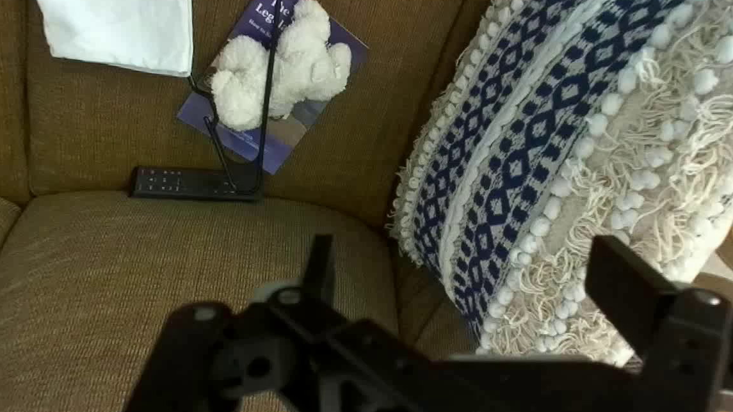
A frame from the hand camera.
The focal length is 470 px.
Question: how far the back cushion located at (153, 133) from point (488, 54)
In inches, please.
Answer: 17.9

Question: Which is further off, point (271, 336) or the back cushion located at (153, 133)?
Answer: back cushion located at (153, 133)

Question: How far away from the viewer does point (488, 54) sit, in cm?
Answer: 58.6

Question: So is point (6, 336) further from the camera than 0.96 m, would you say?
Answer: Nope.

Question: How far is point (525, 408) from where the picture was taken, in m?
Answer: 0.083

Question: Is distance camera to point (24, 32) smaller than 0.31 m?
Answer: Nope.

